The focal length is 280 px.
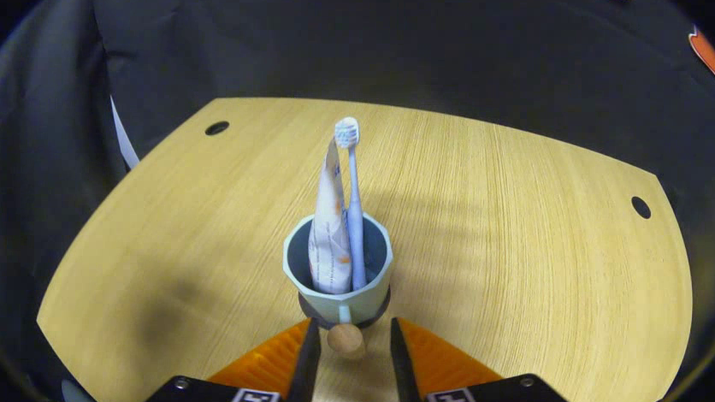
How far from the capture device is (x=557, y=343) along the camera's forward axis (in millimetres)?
203

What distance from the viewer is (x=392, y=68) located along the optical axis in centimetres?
38.8

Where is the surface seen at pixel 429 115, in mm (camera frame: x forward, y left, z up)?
(445, -121, 164)

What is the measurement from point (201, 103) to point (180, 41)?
0.620 feet

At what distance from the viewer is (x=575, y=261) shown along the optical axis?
26.4cm

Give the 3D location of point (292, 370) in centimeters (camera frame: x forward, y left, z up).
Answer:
(8.7, 2.5, -7.3)

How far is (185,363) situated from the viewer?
19.7 centimetres

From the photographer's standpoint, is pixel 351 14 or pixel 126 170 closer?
pixel 351 14

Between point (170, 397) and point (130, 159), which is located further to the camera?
point (130, 159)

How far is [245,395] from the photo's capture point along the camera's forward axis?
0.062 meters

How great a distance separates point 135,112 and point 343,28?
53.2 centimetres

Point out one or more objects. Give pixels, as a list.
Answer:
- wooden knob (345, 339)
- pale blue cup (363, 305)
- toothpaste tube (327, 235)
- toothbrush (354, 201)
- dark round coaster (312, 314)
- wooden desktop (528, 235)

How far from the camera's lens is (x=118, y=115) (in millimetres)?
474

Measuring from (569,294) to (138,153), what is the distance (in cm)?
91.3

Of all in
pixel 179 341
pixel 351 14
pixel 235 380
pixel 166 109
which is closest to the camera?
pixel 235 380

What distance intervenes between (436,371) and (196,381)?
0.089 m

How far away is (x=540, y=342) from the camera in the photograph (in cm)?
20.7

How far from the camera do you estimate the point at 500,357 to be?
20.1 centimetres
